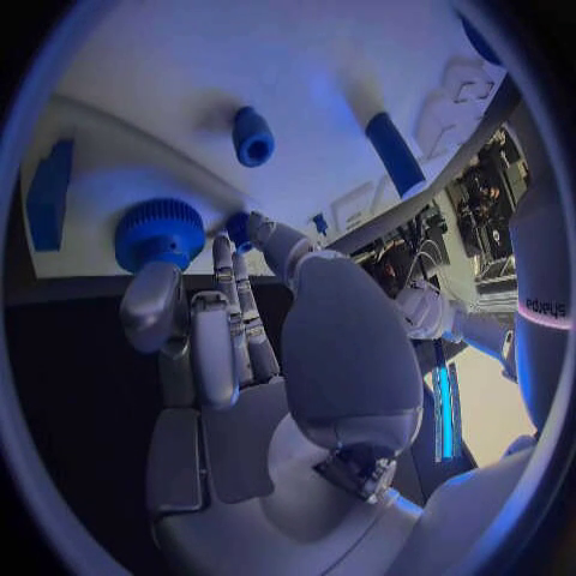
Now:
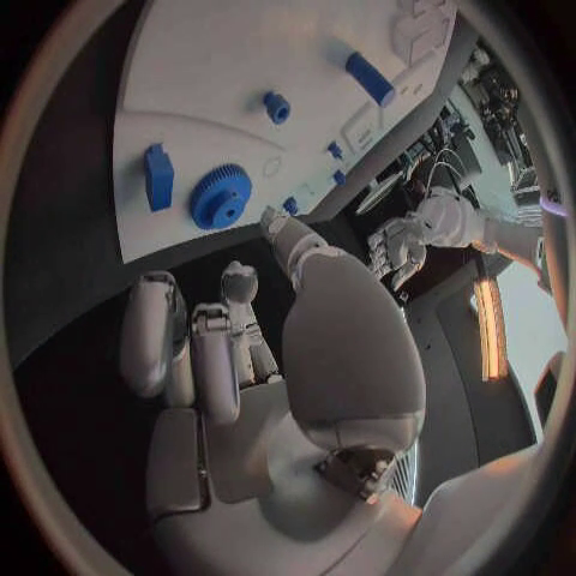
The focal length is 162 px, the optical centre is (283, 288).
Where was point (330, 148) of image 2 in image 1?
[315, 219]
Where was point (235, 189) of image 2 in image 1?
[176, 239]
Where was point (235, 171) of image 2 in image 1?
[179, 213]
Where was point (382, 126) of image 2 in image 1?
[372, 211]
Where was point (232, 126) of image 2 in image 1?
[179, 148]
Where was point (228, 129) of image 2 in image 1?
[173, 150]
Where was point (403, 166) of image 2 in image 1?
[376, 247]
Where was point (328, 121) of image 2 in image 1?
[319, 188]
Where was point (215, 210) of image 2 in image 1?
[137, 263]
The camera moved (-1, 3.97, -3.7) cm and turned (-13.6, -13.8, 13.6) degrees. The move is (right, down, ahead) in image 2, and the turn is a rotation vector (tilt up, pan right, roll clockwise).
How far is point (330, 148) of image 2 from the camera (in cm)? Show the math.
Match in image 1: (315, 219)
Lens distortion: too large to triangulate
Depth ≈ 18.7 cm
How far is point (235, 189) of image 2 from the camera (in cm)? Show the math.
Match in image 1: (176, 239)
Lens distortion: too large to triangulate
Depth ≈ 13.0 cm
